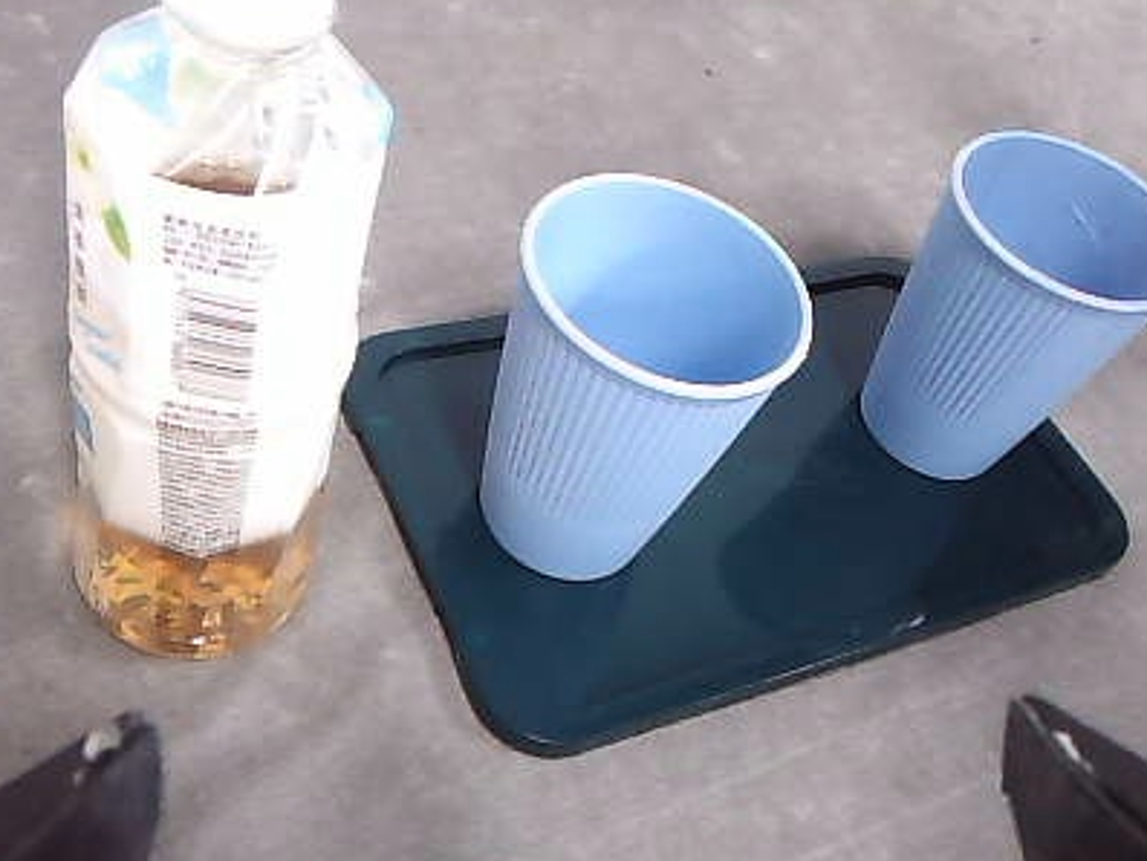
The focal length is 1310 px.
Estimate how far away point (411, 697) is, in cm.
37.7
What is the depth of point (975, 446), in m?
0.470
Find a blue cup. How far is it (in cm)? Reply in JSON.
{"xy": [1003, 313], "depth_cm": 41.6}
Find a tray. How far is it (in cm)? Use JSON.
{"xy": [816, 556], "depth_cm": 44.7}
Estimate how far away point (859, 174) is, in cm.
60.6
